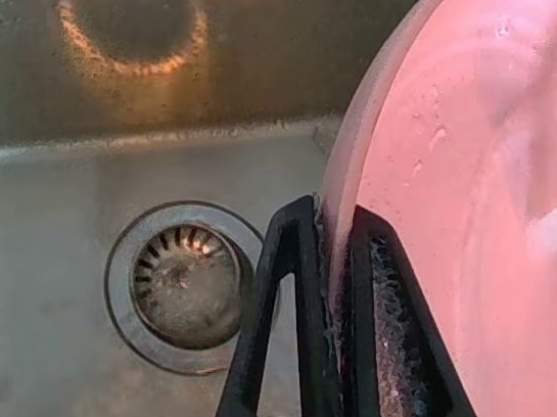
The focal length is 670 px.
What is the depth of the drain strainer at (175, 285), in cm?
43.1
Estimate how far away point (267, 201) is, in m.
0.449
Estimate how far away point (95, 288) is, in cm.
40.4
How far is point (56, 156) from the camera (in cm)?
41.2
